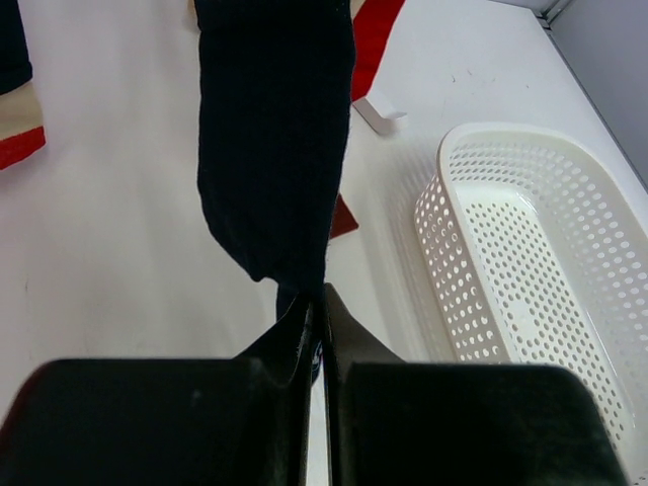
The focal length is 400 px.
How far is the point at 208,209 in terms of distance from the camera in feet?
0.507

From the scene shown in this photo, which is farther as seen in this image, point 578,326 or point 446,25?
point 446,25

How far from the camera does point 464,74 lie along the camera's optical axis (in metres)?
0.561

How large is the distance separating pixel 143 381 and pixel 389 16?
1.177ft

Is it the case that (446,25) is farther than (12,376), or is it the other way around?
(446,25)

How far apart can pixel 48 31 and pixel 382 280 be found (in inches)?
14.67

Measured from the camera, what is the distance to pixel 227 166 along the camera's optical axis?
13.5 centimetres

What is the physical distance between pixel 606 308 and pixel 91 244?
0.493m

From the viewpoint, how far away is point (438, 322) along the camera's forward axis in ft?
1.191

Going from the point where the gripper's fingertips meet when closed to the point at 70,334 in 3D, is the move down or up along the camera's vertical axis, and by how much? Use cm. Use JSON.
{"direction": "down", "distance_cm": 4.1}

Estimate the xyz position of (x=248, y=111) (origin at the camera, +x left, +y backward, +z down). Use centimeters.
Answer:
(2.3, -12.2, -4.1)

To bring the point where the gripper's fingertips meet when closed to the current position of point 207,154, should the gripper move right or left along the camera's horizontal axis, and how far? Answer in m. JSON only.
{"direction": "left", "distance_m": 0.039}

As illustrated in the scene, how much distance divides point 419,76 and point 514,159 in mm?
179

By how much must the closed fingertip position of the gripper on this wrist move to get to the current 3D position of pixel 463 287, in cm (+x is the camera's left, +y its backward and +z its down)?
(-11.2, -16.4, 1.5)

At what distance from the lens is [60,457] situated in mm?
29

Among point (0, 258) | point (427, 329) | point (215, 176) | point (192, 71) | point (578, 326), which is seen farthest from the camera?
point (578, 326)

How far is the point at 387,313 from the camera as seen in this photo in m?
0.350

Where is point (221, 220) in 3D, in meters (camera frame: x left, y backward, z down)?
(0.038, -0.145, -0.009)

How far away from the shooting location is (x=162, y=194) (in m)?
0.323

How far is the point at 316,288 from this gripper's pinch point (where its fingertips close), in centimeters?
2.7

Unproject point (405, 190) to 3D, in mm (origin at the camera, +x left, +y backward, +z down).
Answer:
(-85, -421, -57)

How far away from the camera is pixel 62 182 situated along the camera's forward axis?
0.298 m

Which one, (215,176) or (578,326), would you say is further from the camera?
(578,326)

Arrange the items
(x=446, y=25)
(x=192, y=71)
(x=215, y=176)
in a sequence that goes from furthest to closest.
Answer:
(x=446, y=25) > (x=192, y=71) > (x=215, y=176)

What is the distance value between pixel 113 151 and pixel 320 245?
0.280 m

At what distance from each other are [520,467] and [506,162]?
45.4 cm

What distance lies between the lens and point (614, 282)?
41.4 cm
